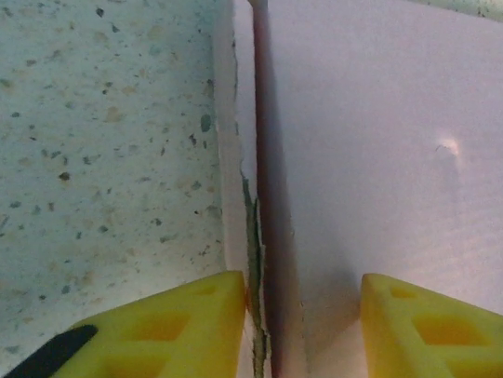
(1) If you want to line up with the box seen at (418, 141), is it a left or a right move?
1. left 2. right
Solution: 2. right
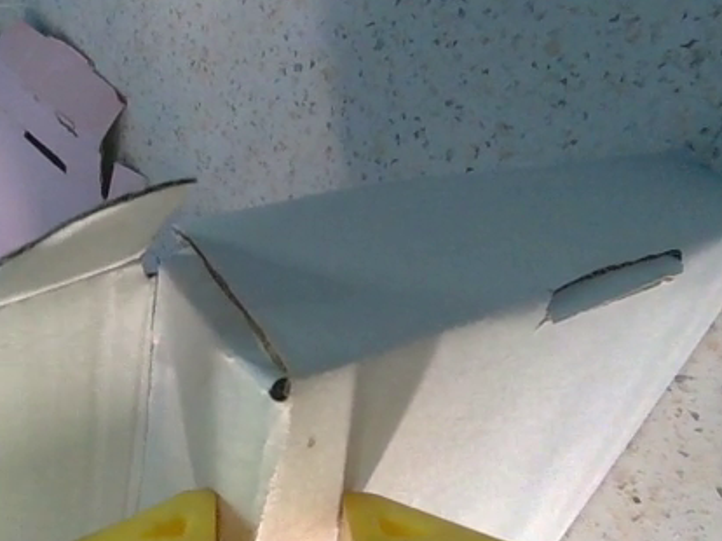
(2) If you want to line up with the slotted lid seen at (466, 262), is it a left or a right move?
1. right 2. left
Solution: 1. right
